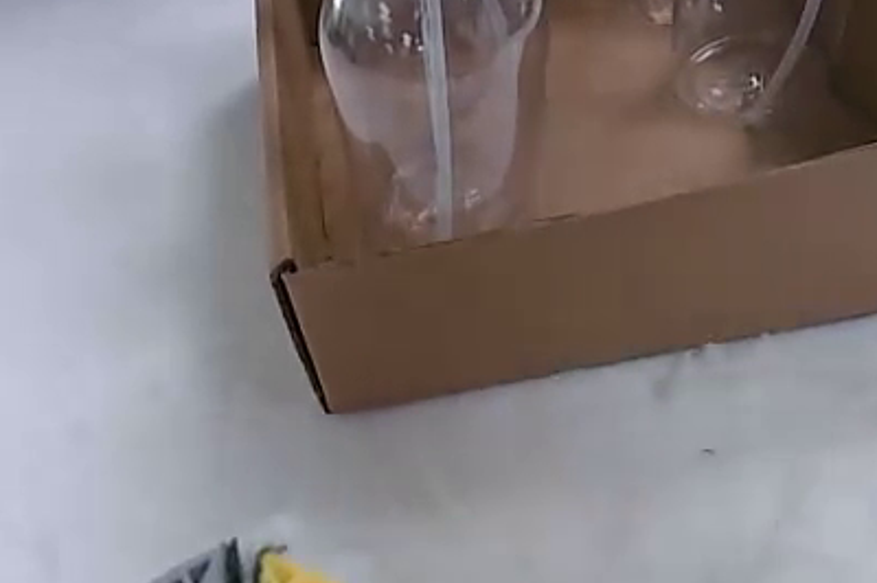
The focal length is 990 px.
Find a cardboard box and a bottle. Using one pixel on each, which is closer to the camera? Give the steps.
Cardboard box: at (682, 231), depth ≈ 22.1 cm
Bottle: at (433, 40), depth ≈ 19.2 cm
Comparison: 19.2 < 22.1
Closer to the camera: bottle
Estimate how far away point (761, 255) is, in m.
0.230
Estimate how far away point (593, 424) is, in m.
0.248
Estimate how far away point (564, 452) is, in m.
0.244
